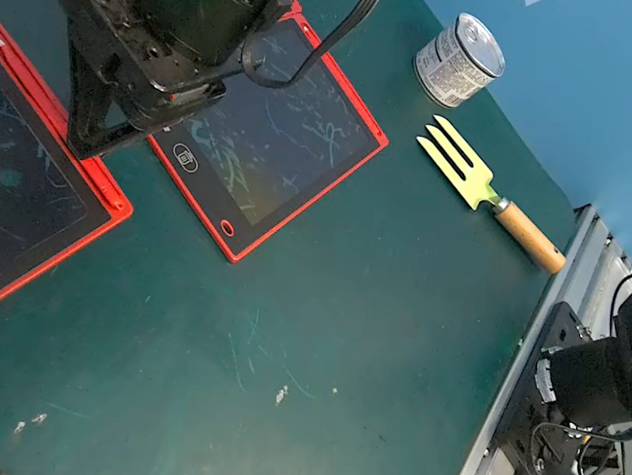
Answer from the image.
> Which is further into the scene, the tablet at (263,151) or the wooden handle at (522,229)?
wooden handle
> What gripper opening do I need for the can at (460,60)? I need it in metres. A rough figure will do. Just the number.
0.09
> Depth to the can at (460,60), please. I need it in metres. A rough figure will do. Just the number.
0.52
